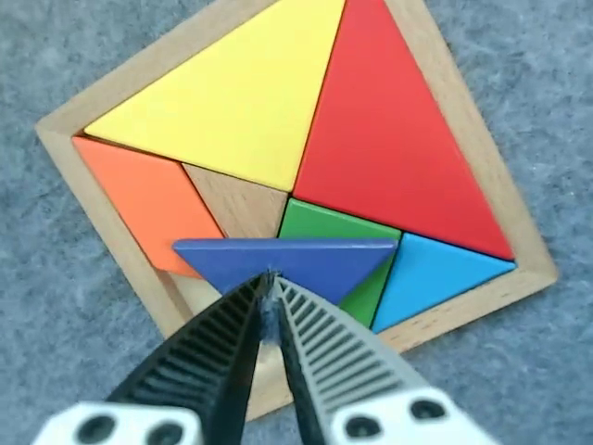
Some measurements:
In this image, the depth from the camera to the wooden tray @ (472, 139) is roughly 11.9 centimeters.
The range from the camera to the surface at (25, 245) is 14.9 centimeters.
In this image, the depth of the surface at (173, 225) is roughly 13.2 centimeters.
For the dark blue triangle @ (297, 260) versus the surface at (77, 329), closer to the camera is the dark blue triangle @ (297, 260).
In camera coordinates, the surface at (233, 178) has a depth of 12.7 centimeters.
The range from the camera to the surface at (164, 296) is 13.8 centimeters.
